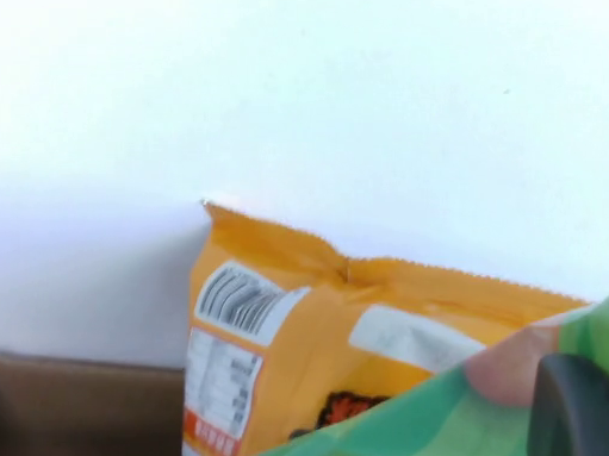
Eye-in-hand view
Range to point (x=281, y=98)? Answer: 30.8 cm
Depth reading at point (x=20, y=54)? Answer: 29.0 cm
How far away does point (x=246, y=85) sit from the point where this was shot? Answer: 30.4 cm
Less than 10 cm between the lens and point (x=168, y=107)? (Y/N) Answer: N
Estimate how far from the lens point (x=137, y=241) is. Answer: 33.3 cm
